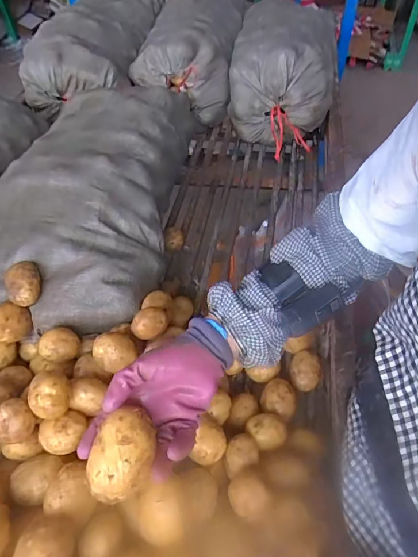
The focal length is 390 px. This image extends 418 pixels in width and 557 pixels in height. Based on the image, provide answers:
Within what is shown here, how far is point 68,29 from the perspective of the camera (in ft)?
4.028

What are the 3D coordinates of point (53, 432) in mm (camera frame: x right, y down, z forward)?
(-209, 208, 544)

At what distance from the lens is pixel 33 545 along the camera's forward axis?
1.452ft

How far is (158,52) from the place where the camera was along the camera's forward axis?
3.599 ft

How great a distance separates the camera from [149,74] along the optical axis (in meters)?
1.138

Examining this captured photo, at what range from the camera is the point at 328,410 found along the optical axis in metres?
0.675

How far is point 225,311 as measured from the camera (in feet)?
1.389

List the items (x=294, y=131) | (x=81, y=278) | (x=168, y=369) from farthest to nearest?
(x=294, y=131)
(x=81, y=278)
(x=168, y=369)

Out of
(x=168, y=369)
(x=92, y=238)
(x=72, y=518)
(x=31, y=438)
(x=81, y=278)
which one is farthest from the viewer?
(x=92, y=238)

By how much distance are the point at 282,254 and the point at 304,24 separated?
1.021 meters

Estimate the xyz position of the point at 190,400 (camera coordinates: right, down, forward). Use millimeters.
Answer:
(-18, 126, 407)

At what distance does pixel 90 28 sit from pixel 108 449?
4.380 ft

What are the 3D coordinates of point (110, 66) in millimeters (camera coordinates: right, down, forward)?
(-278, -600, 1131)

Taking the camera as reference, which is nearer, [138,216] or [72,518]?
[72,518]

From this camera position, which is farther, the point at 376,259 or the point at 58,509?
the point at 58,509

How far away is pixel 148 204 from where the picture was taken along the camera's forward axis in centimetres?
79.1

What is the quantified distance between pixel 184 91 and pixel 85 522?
1.025 m

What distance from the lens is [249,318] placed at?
1.387 ft

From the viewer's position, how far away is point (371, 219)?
384 mm

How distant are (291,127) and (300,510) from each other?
0.941 meters

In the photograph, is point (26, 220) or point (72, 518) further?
point (26, 220)

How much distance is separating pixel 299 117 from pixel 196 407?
0.926 meters

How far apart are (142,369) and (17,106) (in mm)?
966
